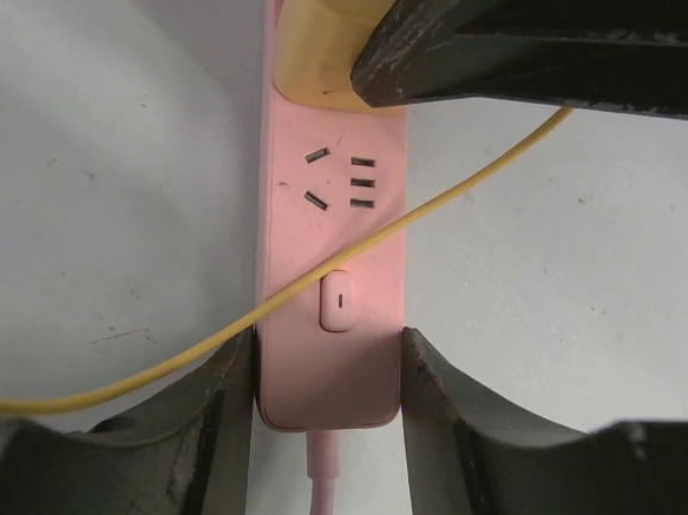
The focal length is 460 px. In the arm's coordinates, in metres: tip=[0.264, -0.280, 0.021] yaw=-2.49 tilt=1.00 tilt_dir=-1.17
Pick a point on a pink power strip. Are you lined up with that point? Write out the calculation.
Pink power strip: pixel (334, 165)
Spot straight below the gripper: (331, 341)
Gap right in the picture ≈ -0.004 m
Gap up in the picture ≈ 0.053 m
Picture right, in the arm's axes = (cos(yaw), sin(yaw)) = (cos(-2.49), sin(-2.49)) = (-0.795, -0.606)
Picture up, in the arm's axes = (-sin(yaw), cos(yaw)) = (0.606, -0.795)
Move = gap right · picture right + gap up · picture up = -0.004 · (-0.795, -0.606) + 0.053 · (0.606, -0.795) = (0.035, -0.040) m
Goal = tip + move = (0.264, -0.280) + (0.035, -0.040) = (0.299, -0.320) m
Distance to move = √(0.035² + (-0.040)²) = 0.053 m
Lined up (within 0.02 m)? 0.053 ≥ 0.02, so no
